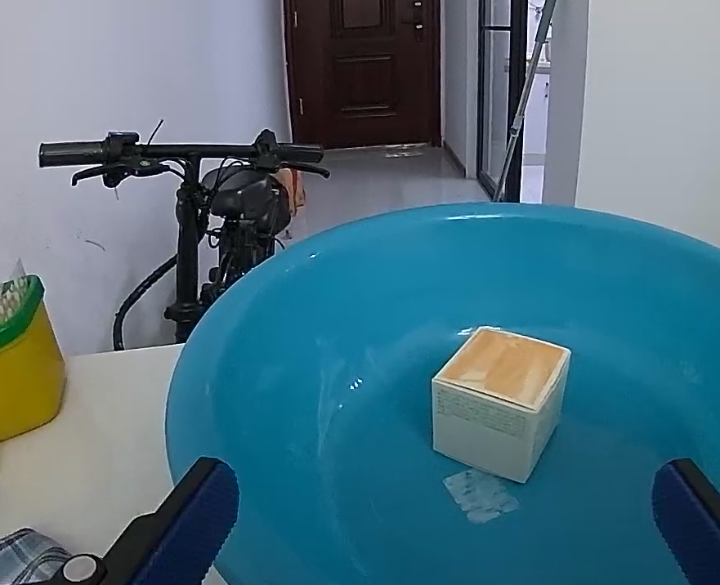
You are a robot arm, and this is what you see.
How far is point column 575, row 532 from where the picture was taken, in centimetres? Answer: roughly 21.7 cm
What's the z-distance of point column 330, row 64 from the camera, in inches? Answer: roughly 143.9 in
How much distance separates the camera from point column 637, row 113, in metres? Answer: roughly 1.258 m
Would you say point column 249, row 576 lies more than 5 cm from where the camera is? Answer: yes
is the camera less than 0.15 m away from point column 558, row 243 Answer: no
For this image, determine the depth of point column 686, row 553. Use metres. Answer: roughly 0.074 m
